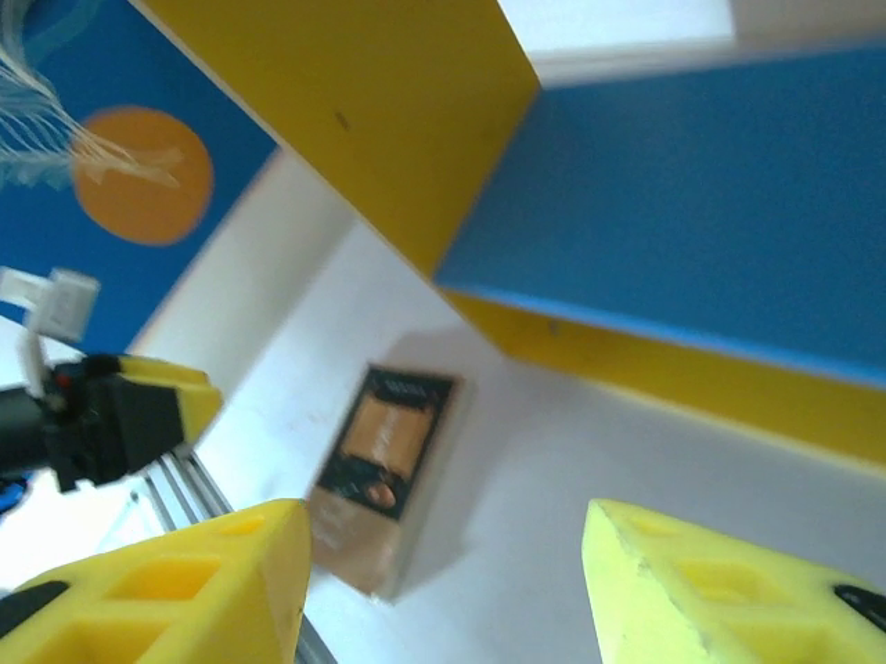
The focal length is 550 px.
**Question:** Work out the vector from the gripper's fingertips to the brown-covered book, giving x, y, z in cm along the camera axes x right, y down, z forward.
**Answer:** [-7.3, 12.0, 42.1]

